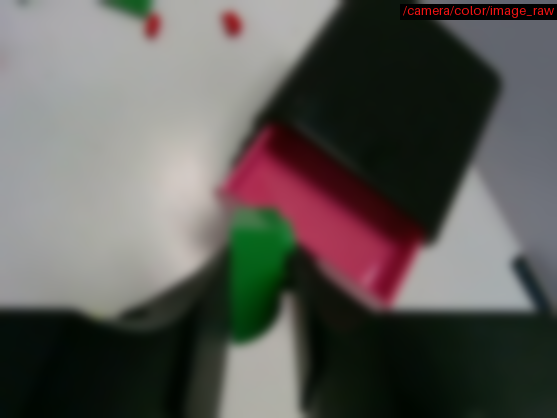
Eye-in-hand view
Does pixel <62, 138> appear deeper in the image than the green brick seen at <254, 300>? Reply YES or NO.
YES

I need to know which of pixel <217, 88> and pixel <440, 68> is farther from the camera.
pixel <217, 88>

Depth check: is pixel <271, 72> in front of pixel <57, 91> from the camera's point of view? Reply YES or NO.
NO

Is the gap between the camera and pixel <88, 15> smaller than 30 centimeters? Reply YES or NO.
NO

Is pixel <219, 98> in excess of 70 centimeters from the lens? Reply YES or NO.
NO

